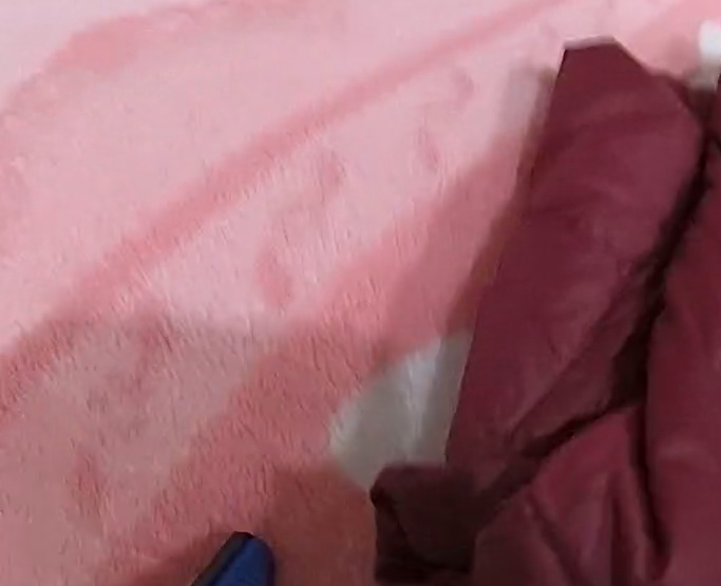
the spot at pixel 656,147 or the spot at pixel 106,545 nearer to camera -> the spot at pixel 106,545
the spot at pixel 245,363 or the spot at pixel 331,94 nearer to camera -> the spot at pixel 245,363
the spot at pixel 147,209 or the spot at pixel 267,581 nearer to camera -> the spot at pixel 267,581
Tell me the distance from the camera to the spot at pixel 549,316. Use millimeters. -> 136 millimetres
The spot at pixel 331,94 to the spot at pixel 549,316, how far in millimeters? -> 104 millimetres
